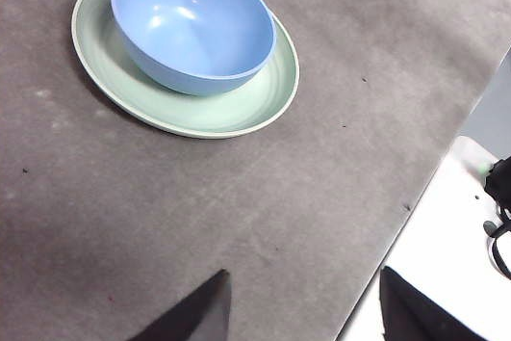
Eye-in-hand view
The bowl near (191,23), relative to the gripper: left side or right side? Left, that's it.
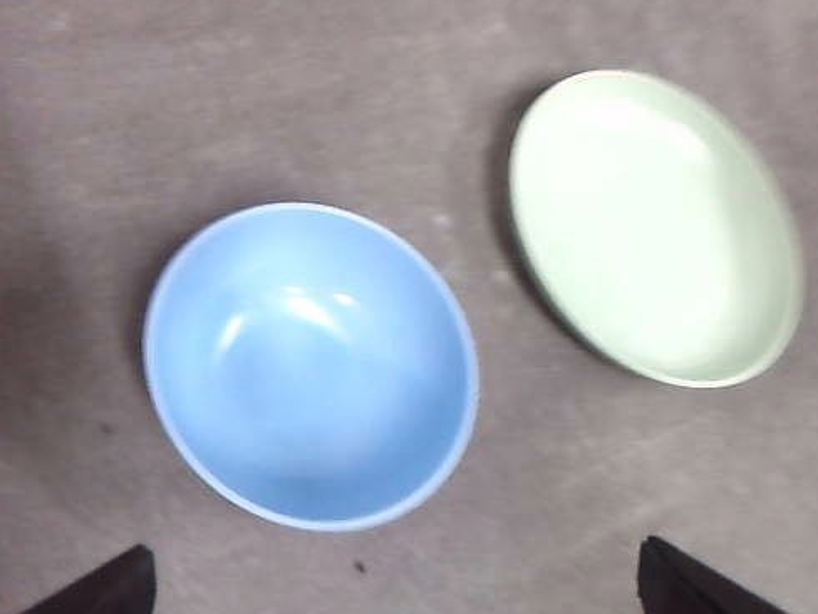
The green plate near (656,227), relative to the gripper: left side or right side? Right, that's it.
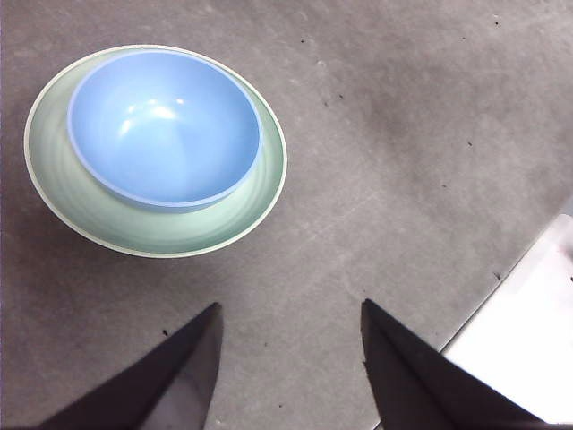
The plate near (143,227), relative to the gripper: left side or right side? Left, that's it.
